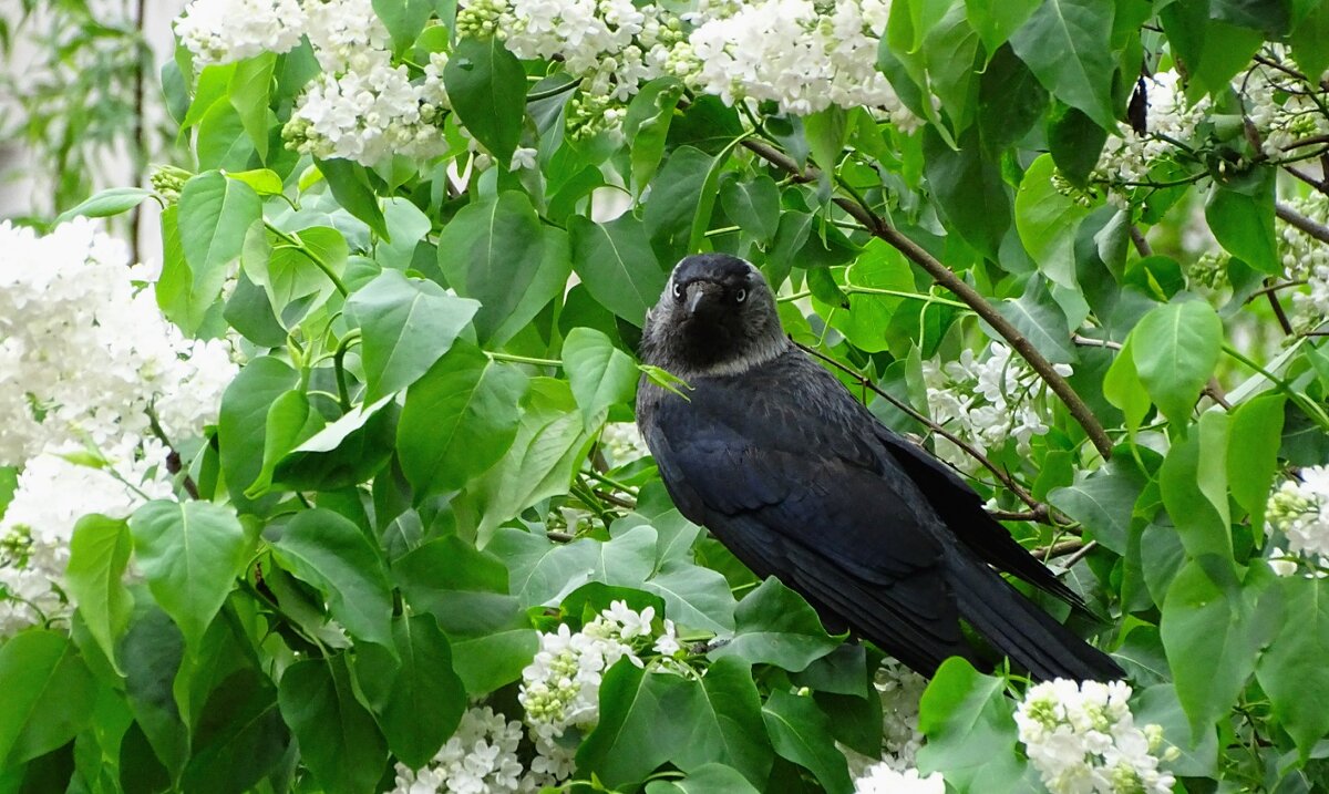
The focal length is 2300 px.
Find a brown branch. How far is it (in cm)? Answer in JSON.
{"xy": [958, 292], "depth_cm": 123.2}
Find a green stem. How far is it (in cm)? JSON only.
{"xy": [884, 292], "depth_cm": 126.8}
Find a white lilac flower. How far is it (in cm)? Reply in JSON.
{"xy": [370, 112], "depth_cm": 110.5}
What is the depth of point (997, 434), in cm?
129.0
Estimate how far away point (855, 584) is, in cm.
136.9
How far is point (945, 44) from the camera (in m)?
0.990
